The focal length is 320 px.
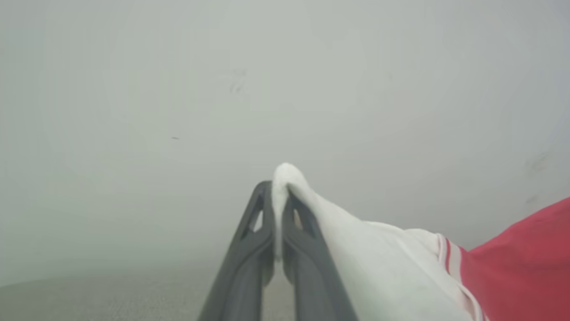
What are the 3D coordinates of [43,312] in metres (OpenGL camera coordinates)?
(-0.293, -0.185, -0.366)

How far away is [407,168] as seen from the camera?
2.204 ft

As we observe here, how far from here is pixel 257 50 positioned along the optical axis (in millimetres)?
553

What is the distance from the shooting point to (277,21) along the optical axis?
54.6 cm

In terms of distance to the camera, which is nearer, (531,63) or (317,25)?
(317,25)

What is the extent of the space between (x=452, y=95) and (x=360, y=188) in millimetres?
271

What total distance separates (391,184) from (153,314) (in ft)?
1.68

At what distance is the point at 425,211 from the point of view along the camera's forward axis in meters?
0.71

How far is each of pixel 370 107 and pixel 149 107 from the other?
0.41 m

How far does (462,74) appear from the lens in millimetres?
634

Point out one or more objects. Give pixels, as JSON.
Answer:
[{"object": "white sleeve", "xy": [342, 236]}]

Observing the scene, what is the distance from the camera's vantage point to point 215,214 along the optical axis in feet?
2.04

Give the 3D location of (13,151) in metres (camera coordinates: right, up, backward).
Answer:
(-0.467, 0.016, -0.526)

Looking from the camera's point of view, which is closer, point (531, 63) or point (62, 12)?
point (62, 12)

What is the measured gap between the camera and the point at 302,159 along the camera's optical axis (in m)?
0.62

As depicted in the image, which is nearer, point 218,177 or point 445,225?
point 218,177

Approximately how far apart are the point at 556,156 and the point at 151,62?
924 mm

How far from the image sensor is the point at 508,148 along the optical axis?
70.5 cm
